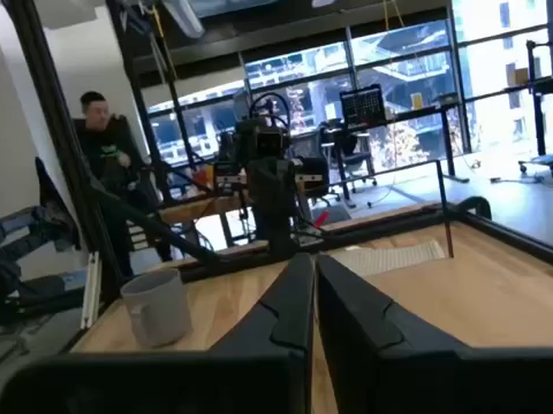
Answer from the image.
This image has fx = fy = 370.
**Question:** What's the depth to point x=357, y=59?
**Answer:** I'd estimate 4.56 m.

**Question:** Please determine whether point x=24, y=97 is closer to the camera than point x=368, y=236.
**Answer:** no

**Question:** Give me the range from the camera to point x=361, y=27.
**Answer:** Depth: 4.50 m.

**Question:** In this photo, does point x=479, y=81 lie less than 3.1 m from the point the shot was taken from?
**Answer:** no

**Question:** Say how far point x=40, y=309 is from point x=479, y=81.
**Answer:** Roughly 5.07 m in a straight line.

**Question:** From where the camera is, is point x=229, y=17 the more distant one compared to point x=40, y=309?
**Answer:** yes

